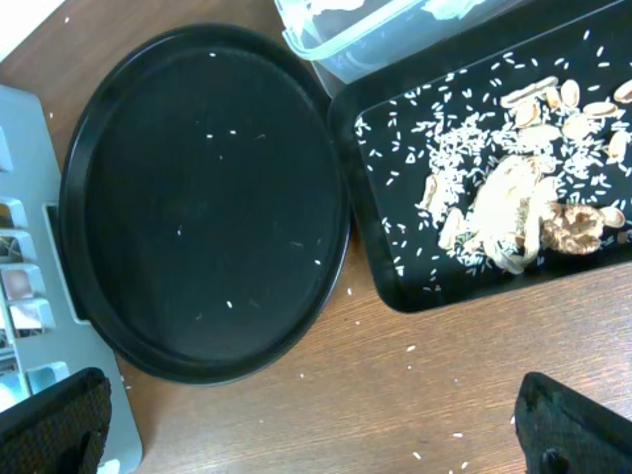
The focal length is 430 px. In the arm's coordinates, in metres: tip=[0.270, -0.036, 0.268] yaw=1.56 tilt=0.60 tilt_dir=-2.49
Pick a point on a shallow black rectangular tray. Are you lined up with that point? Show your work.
Shallow black rectangular tray: pixel (431, 274)
Going straight down, the gripper lands at: (444, 291)
Error right in the image ≈ -0.010 m
Error up in the image ≈ 0.013 m
Image right, in the arm's axes = (cos(yaw), sin(yaw)) = (cos(1.56), sin(1.56)) = (0.011, 1.000)
Image up, in the arm's axes = (-sin(yaw), cos(yaw)) = (-1.000, 0.011)
Move = error right × image right + error up × image up = -0.010 × (0.011, 1.000) + 0.013 × (-1.000, 0.011) = (-0.013, -0.010) m
Goal = tip + move = (0.270, -0.036) + (-0.013, -0.010) = (0.257, -0.046) m
Distance to move = √((-0.013)² + (-0.010)²) = 0.016 m
Lined up (within 0.02 m)? 0.016 < 0.02, so yes
